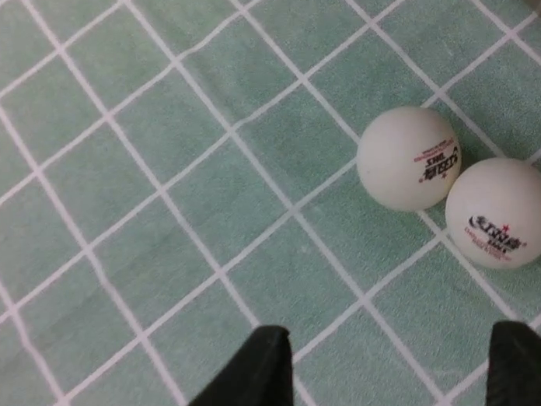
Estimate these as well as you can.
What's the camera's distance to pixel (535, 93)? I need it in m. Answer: 0.230 m
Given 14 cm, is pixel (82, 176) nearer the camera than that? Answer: No
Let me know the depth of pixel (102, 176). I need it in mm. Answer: 283 mm
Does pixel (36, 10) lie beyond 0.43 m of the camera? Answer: No
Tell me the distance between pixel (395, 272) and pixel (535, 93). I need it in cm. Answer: 7.7 cm
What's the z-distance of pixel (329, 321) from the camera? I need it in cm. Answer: 23.5 cm
